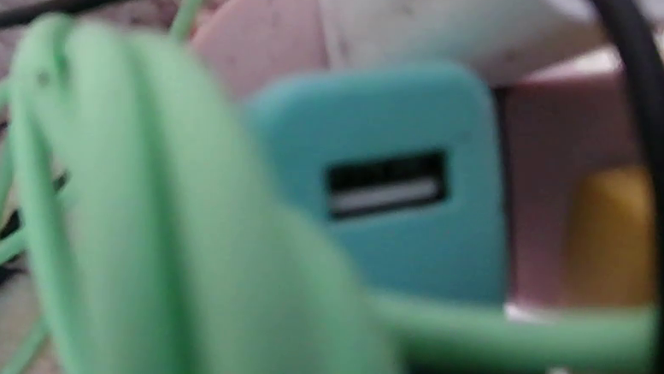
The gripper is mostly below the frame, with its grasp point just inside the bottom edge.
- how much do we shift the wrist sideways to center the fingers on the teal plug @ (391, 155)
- Right 0.7 in
